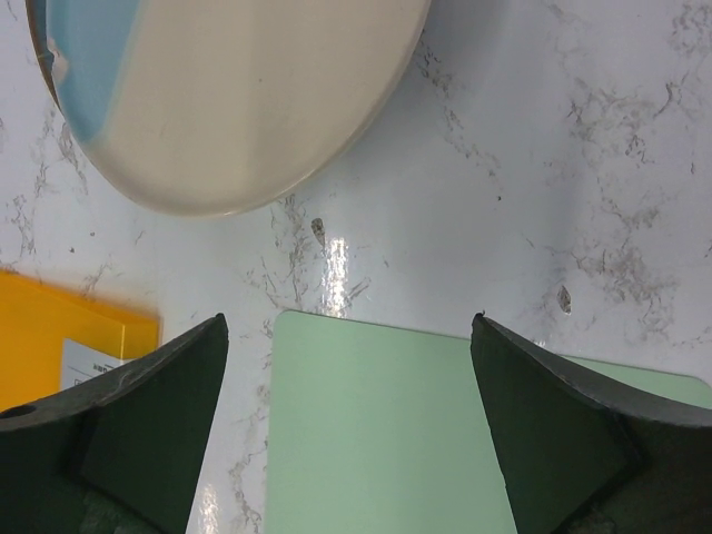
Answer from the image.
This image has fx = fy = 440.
For point <438, 253> versus point <96, 353>, closer to the camera is point <438, 253>.
Along the camera's viewing axis, point <438, 254> is 8.6 in out.
Point <120, 317> is at a depth of 10.9 in.
Point <438, 254> and point <96, 353> sit about 8.8 in from each other.
The vector from point <120, 317> to point <438, 253> has a length of 8.1 in.
In this image, the depth of point <263, 55> is roughly 7.3 in.
Point <127, 416> sits 3.3 in from the camera.
The direct distance between point <127, 416> and point <282, 157> works out to 5.0 in.
